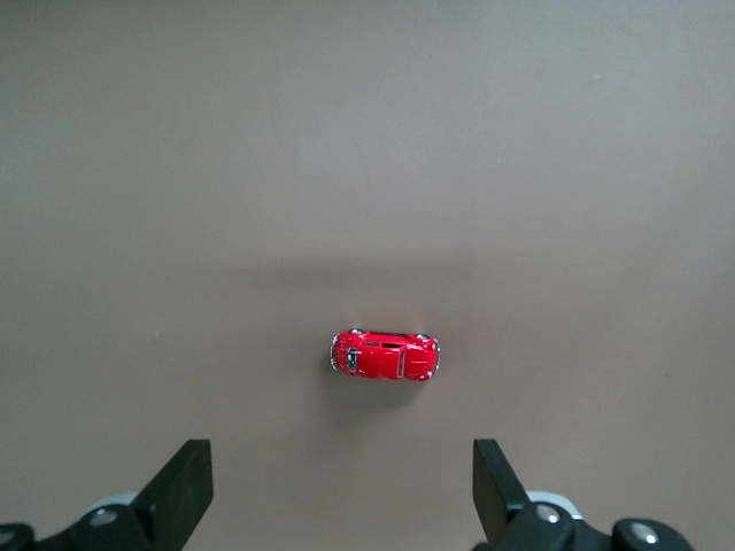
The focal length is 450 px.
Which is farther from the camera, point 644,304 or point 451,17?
point 644,304

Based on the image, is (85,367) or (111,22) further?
(85,367)

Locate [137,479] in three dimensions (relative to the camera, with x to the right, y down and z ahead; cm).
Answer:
(-26.7, 22.7, 50.4)

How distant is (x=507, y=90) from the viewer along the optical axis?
1.399ft

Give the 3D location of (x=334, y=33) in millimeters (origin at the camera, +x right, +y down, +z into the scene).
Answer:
(-34, -234, 419)

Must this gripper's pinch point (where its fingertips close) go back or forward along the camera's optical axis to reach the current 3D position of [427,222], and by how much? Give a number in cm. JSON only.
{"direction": "forward", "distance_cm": 28.6}

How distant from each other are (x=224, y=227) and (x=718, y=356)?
53.7cm

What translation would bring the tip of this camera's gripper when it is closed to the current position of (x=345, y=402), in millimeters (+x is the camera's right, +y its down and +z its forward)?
(-18, 71, 321)

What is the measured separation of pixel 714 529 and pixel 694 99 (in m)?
0.473

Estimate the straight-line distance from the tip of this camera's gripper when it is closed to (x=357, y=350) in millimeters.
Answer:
282

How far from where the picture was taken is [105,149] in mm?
441

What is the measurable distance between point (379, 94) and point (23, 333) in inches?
17.82

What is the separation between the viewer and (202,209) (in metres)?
0.450

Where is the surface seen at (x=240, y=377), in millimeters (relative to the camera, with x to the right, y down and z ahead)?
(-141, 105, 481)

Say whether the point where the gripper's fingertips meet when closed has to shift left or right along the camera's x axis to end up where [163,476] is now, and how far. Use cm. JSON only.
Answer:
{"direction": "left", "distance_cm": 4.8}

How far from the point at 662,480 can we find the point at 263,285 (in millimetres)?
492

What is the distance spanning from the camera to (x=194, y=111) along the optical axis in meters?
0.434

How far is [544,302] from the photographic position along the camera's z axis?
0.463 meters

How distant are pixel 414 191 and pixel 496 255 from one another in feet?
0.351

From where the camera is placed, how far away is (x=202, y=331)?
47.3cm

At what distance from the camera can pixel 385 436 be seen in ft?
1.612

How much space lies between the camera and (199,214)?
45.1cm

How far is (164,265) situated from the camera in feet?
1.512

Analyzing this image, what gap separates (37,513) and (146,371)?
22.5 centimetres

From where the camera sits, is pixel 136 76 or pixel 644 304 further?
pixel 644 304
